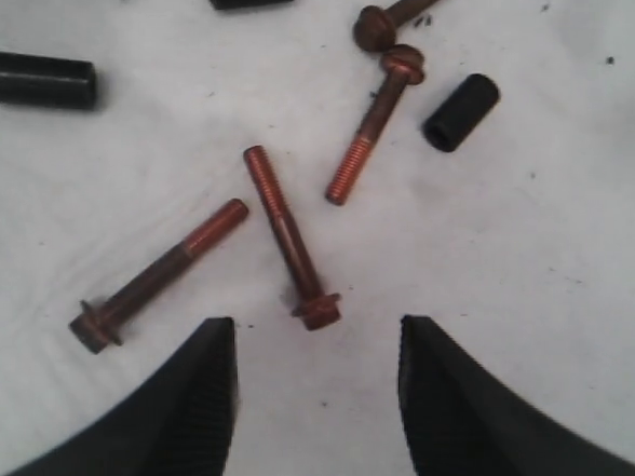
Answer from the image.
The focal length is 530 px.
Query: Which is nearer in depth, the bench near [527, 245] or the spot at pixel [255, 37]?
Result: The spot at pixel [255, 37].
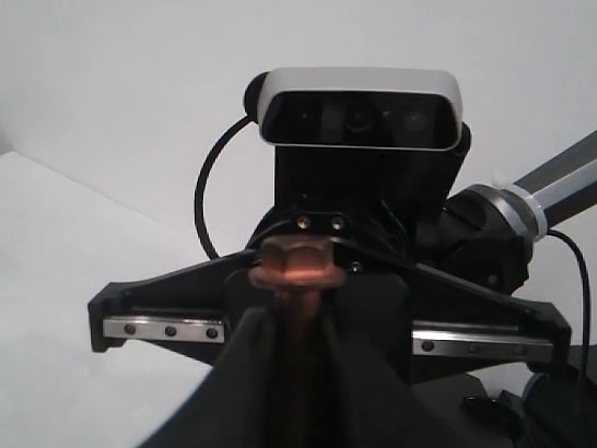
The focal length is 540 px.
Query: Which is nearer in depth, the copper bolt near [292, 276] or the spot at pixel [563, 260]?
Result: The copper bolt near [292, 276].
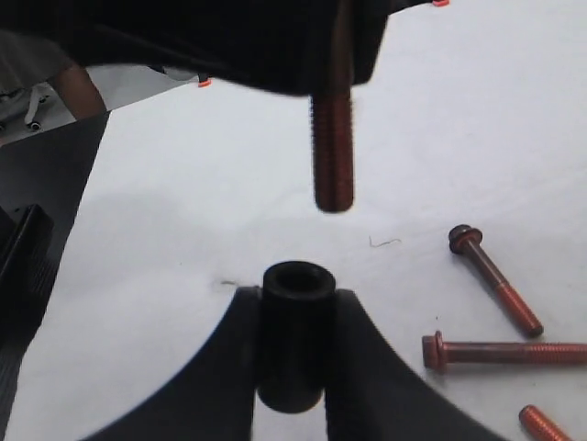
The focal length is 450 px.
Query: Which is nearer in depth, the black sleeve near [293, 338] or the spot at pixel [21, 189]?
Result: The black sleeve near [293, 338].
